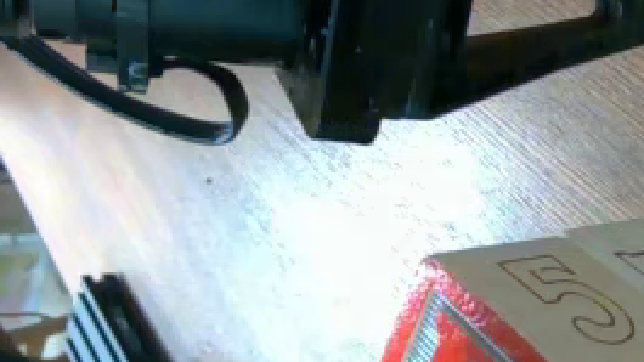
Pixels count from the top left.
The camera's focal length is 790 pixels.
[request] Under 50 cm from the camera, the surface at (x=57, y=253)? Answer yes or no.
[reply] No
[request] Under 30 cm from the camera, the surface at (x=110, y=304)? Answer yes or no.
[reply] No
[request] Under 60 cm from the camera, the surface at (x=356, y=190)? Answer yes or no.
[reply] Yes
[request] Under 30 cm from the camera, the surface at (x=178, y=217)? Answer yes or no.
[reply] No
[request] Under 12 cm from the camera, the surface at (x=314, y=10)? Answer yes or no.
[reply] No
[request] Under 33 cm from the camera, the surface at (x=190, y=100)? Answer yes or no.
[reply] No
